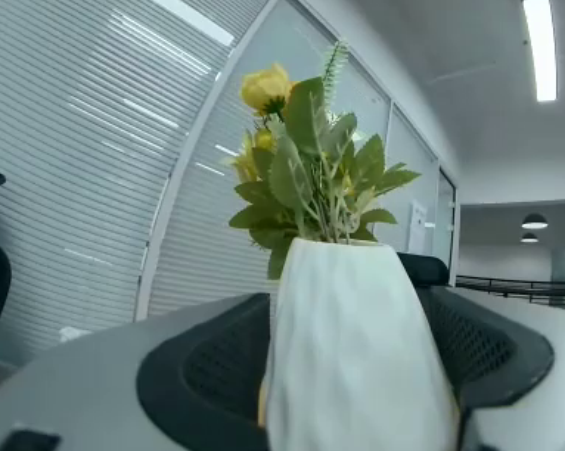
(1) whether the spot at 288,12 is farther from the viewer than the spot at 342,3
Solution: no
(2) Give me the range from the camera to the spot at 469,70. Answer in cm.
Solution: 124.8cm
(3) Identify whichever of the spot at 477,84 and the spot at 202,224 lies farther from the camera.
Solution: the spot at 477,84
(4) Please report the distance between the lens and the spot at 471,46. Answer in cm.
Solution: 127.8cm
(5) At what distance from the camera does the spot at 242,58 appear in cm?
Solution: 76.3cm
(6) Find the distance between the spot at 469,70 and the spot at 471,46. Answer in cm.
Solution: 47.6cm
